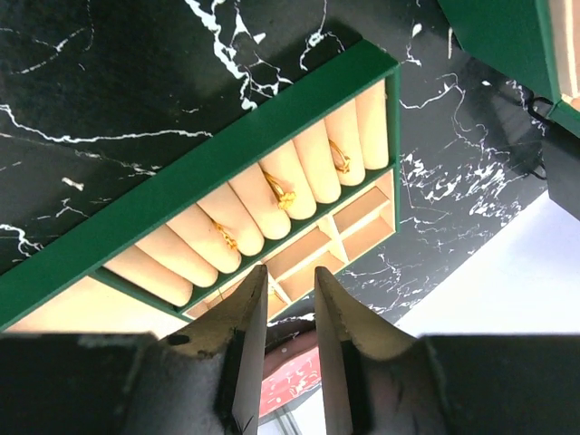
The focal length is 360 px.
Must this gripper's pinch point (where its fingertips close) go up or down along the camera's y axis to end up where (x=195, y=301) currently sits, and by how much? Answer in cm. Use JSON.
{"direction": "down", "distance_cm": 2.4}

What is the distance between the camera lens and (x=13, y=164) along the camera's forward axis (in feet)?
0.380

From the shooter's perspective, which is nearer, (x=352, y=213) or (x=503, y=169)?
(x=352, y=213)

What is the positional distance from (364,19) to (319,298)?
0.116 m

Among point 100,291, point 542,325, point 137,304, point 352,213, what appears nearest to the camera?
point 100,291

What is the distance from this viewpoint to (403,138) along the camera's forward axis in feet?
0.749

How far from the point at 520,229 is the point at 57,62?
65.7 cm

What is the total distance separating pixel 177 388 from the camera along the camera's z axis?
4.4 centimetres

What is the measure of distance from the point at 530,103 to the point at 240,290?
0.991 feet

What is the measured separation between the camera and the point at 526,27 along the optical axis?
12.3 cm

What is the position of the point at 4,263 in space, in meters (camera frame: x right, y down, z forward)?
(-0.116, 0.017, 0.140)

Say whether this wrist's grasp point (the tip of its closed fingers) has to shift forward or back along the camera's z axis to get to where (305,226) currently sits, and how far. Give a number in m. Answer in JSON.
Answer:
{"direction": "forward", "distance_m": 0.045}

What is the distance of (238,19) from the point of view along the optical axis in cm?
12.0

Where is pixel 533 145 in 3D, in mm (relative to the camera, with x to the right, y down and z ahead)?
(250, -79, 367)

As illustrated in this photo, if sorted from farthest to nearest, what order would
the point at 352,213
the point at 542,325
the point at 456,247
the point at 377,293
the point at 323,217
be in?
the point at 542,325 → the point at 456,247 → the point at 377,293 → the point at 352,213 → the point at 323,217

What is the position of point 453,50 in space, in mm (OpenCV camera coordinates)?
(87, -93, 191)

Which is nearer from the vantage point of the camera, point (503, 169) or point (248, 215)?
point (248, 215)

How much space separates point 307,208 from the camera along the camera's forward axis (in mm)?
189

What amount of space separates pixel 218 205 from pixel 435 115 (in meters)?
0.157

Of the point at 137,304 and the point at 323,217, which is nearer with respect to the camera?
the point at 137,304

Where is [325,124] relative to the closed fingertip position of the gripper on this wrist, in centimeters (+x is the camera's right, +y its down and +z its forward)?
(1.6, -6.2, 0.7)

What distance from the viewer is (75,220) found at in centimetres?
14.4

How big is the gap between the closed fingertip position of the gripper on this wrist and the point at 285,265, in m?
0.085

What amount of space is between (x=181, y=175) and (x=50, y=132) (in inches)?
1.81

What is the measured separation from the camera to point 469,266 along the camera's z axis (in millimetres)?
621

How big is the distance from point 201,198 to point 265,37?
64 mm

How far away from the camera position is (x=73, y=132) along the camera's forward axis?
11.9cm
